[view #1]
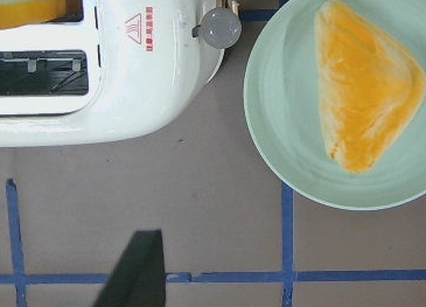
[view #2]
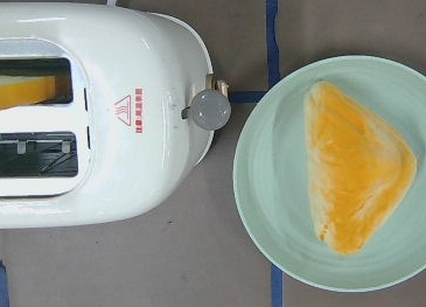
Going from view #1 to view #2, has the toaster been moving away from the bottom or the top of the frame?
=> the top
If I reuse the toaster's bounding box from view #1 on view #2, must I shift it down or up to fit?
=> down
